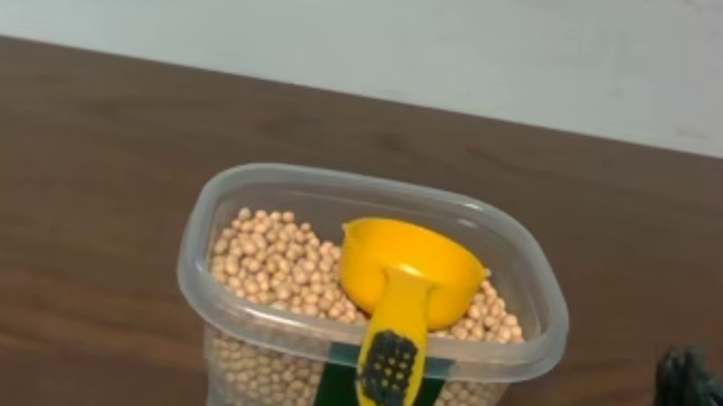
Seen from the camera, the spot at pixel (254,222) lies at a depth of 32.6cm.
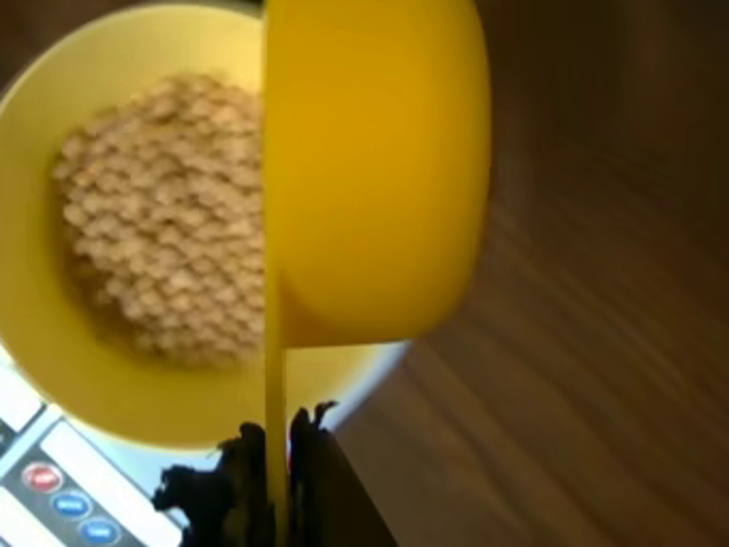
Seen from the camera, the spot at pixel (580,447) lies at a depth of 28.9cm.
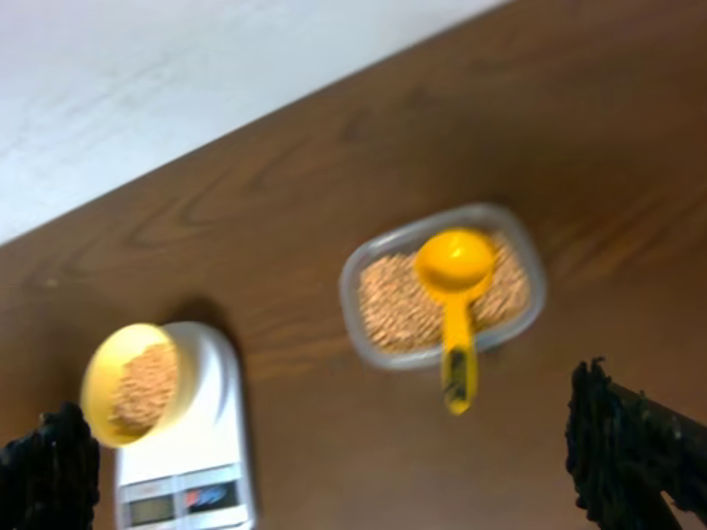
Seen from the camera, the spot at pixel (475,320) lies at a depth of 40.6cm.
